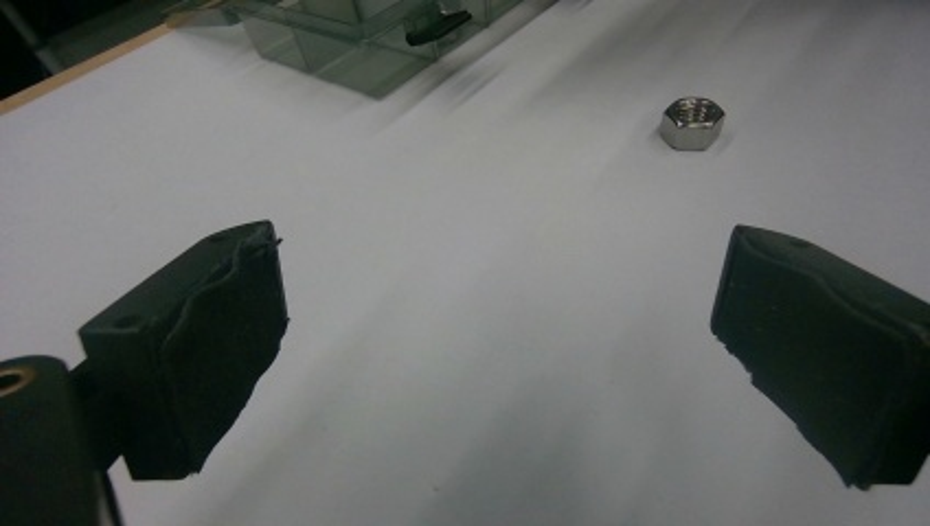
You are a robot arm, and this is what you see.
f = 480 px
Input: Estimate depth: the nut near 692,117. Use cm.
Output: Depth: 19.9 cm.
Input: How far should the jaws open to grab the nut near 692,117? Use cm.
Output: It measures about 2.4 cm.
